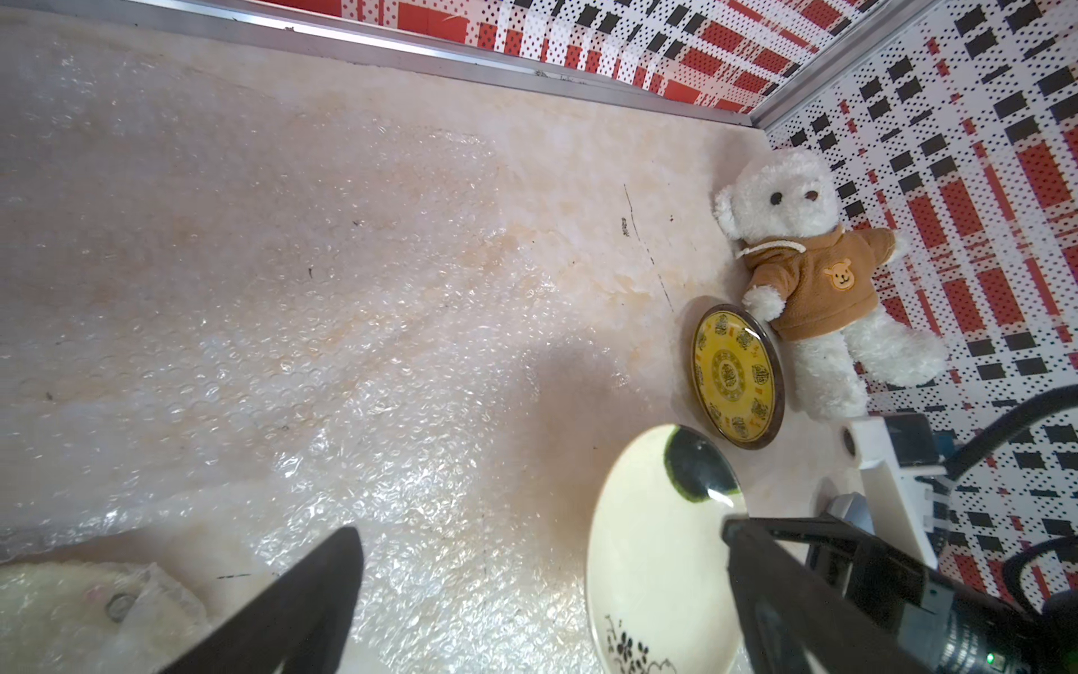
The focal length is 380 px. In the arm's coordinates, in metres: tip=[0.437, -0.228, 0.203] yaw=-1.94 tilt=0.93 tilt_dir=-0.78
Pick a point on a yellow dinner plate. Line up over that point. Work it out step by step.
Yellow dinner plate: at (736, 373)
Going straight down, the gripper lands at: (412, 509)
Gap right in the picture ≈ 0.345 m
Gap up in the picture ≈ 0.125 m
Picture right, in the arm's axes = (cos(yaw), sin(yaw)) = (cos(-1.94), sin(-1.94)) = (-0.361, -0.933)
Picture up, in the arm's axes = (-sin(yaw), cos(yaw)) = (0.933, -0.361)
Move = gap right × picture right + gap up × picture up = 0.345 × (-0.361, -0.933) + 0.125 × (0.933, -0.361) = (-0.008, -0.367) m
New position = tip + move = (0.437, -0.228) + (-0.008, -0.367) = (0.429, -0.595) m
Distance to move = √((-0.008)² + (-0.367)²) = 0.367 m
Lined up to begin with (within 0.02 m)? 0.367 ≥ 0.02, so no
